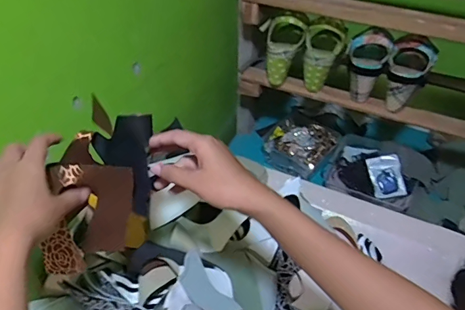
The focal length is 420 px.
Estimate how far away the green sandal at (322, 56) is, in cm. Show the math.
Edges: (323, 19), (315, 92)
Actual size ~ 16.0 cm
Size in pixels = sqrt((323 - 315)**2 + (92 - 19)**2) = 73 px
Depth = focal length * actual size / size in pixels = 420 * 16.0 / 73 = 92.1 cm
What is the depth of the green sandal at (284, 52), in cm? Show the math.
Edges: (295, 13), (270, 85)
Actual size ~ 16.6 cm
Size in pixels = sqrt((295 - 270)**2 + (85 - 13)**2) = 76 px
Depth = focal length * actual size / size in pixels = 420 * 16.6 / 76 = 91.7 cm
